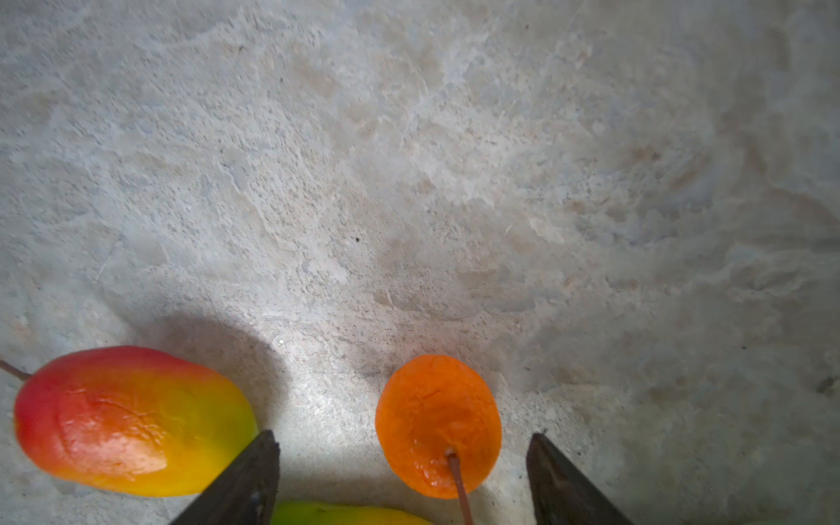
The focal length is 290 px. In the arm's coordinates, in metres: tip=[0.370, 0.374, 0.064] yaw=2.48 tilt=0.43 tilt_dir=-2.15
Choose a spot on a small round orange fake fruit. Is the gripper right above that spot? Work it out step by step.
Small round orange fake fruit: pixel (435, 411)
Going straight down, the gripper lands at: (403, 425)
Error right in the image: about 0.012 m
Error up in the image: about 0.006 m
Image right, in the arm's axes = (cos(yaw), sin(yaw)) = (cos(2.48), sin(2.48)) = (-0.789, 0.614)
Image up, in the arm's axes = (-sin(yaw), cos(yaw)) = (-0.614, -0.789)
Move = error right * image right + error up * image up = 0.012 * (-0.789, 0.614) + 0.006 * (-0.614, -0.789) = (-0.013, 0.003) m
New position = tip + move = (0.370, 0.374) + (-0.013, 0.003) = (0.357, 0.377) m
Distance to move = sqrt((-0.013)^2 + 0.003^2) = 0.013 m
Lined up (within 0.02 m)? 0.013 < 0.02, so yes
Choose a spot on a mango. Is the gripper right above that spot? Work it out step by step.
Mango: pixel (132, 421)
Going straight down, the gripper lands at: (403, 425)
Error right in the image: about -0.100 m
Error up in the image: about 0.002 m
Image right, in the arm's axes = (cos(yaw), sin(yaw)) = (cos(2.48), sin(2.48)) = (-0.789, 0.614)
Image up, in the arm's axes = (-sin(yaw), cos(yaw)) = (-0.614, -0.789)
Move = error right * image right + error up * image up = -0.100 * (-0.789, 0.614) + 0.002 * (-0.614, -0.789) = (0.078, -0.063) m
New position = tip + move = (0.370, 0.374) + (0.078, -0.063) = (0.448, 0.311) m
Distance to move = sqrt(0.078^2 + (-0.063)^2) = 0.100 m
Lined up (within 0.02 m)? 0.100 >= 0.02, so no
